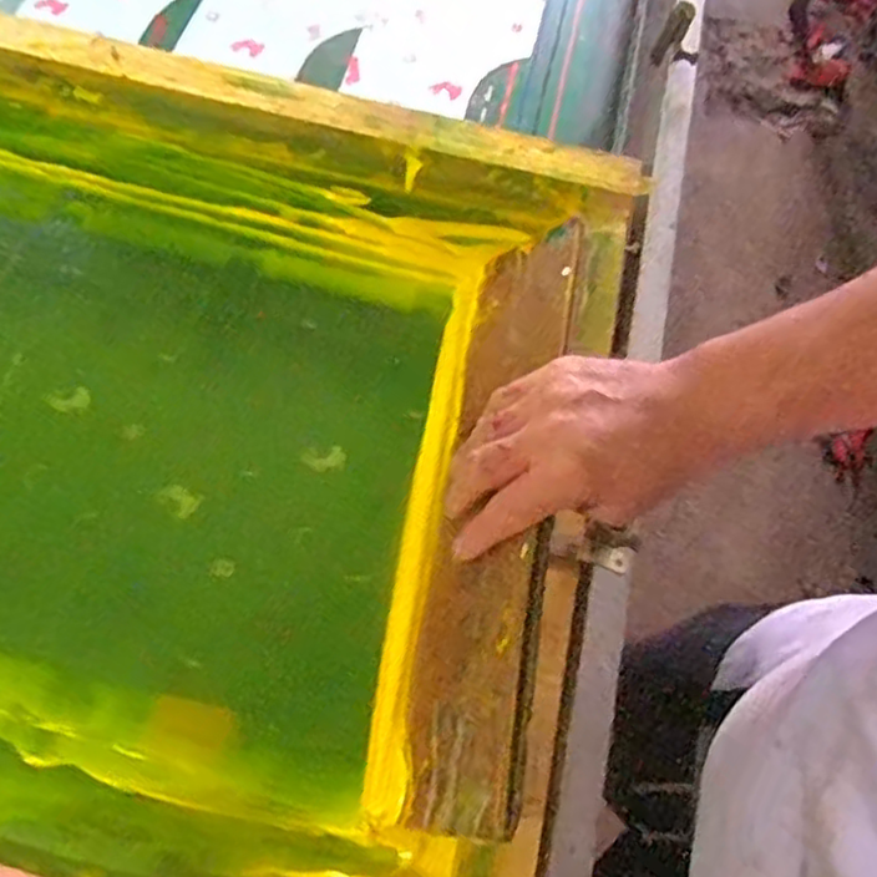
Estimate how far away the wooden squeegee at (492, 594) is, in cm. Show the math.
Opposite edges: (522, 249), (455, 834)
Actual size ≈ 36.1 cm
Apparent size = √((522 − 455)² + (834 − 249)²) = 589 px
Focal length ≈ 800 px
Distance = focal length × actual size / apparent size = 800 × 36.1 / 589 = 49.0 cm
